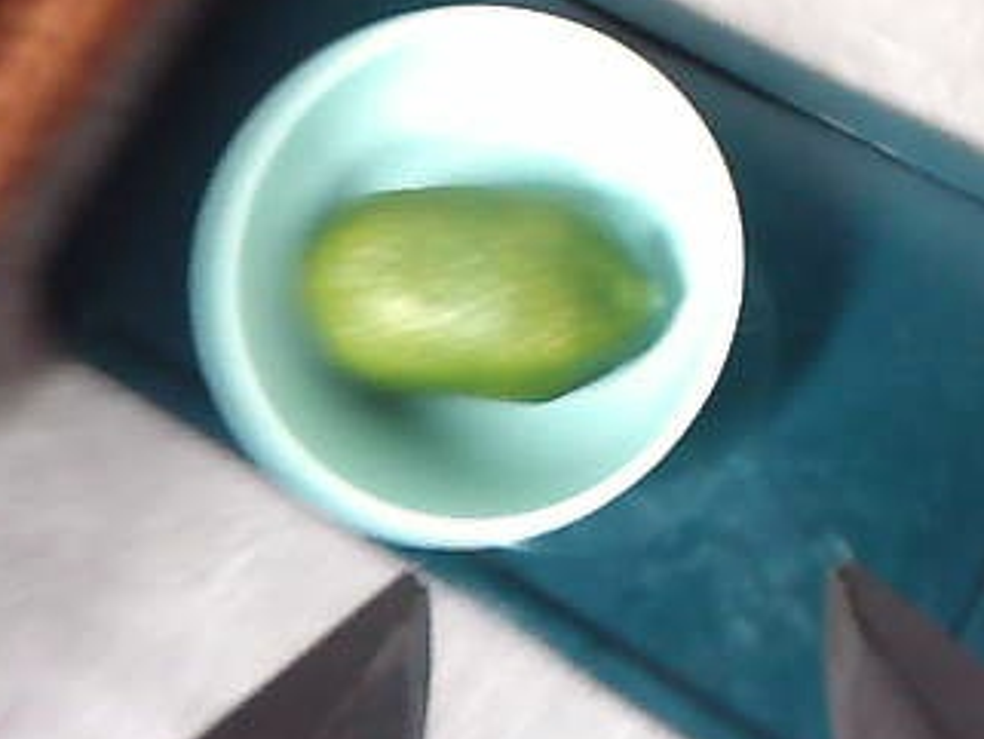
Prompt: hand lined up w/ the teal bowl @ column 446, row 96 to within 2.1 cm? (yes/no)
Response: No

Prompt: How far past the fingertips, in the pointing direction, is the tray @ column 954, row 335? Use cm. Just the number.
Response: 21.0

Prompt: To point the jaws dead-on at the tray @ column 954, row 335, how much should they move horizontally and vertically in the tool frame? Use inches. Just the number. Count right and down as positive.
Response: +3.2, +2.5

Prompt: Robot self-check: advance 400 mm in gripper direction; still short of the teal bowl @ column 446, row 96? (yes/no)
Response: No

